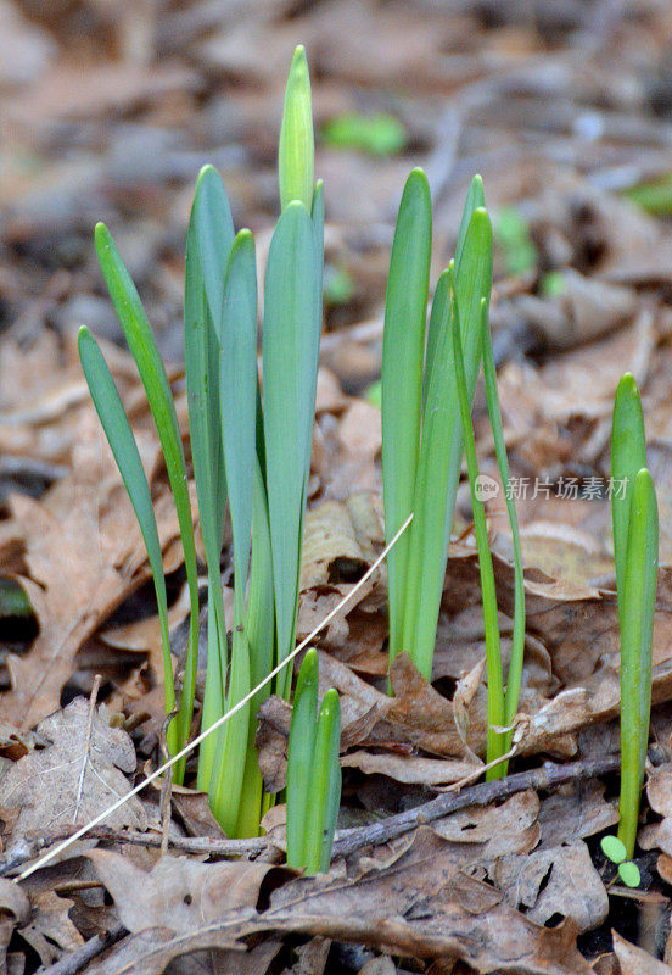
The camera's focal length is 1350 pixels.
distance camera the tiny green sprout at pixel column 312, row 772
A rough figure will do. About 13 in.
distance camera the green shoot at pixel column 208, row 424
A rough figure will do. About 14 in.
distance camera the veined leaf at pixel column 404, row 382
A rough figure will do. About 14 in.
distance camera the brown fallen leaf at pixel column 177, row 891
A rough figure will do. About 13 in.
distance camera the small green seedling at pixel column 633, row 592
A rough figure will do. About 13 in.
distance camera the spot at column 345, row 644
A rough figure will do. About 16 in.
